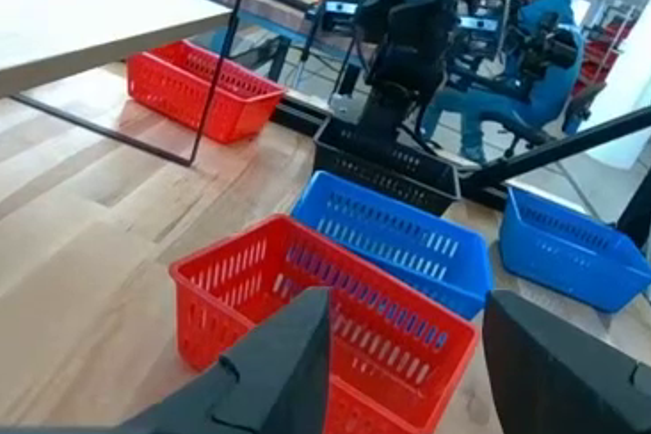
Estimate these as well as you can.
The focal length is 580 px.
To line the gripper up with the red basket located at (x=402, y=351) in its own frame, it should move 1 inch to the right and 6 inches down.
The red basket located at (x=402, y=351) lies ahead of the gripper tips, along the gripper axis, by 9 inches.
